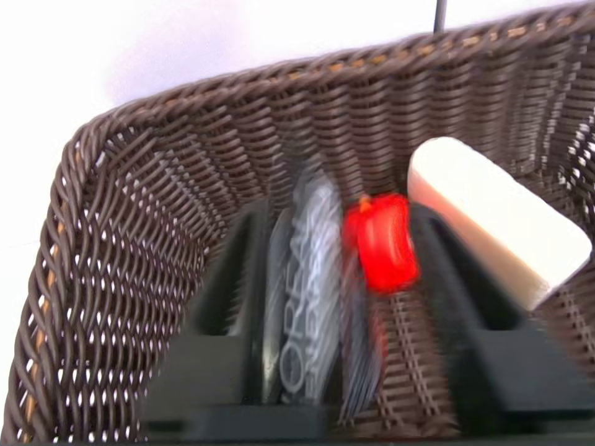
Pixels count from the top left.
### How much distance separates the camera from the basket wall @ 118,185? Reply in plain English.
19.5 centimetres or so.

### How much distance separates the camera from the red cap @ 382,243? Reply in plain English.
20.1 centimetres or so.

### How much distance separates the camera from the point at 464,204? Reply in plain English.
18.0 centimetres or so.

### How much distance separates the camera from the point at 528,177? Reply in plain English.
24.3 centimetres or so.

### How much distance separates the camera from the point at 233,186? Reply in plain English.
23.3 centimetres or so.

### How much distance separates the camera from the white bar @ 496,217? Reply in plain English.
17.3 centimetres or so.

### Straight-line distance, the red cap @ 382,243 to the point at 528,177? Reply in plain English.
It's about 11.5 centimetres.

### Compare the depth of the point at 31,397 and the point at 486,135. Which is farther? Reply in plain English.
The point at 486,135 lies farther out.

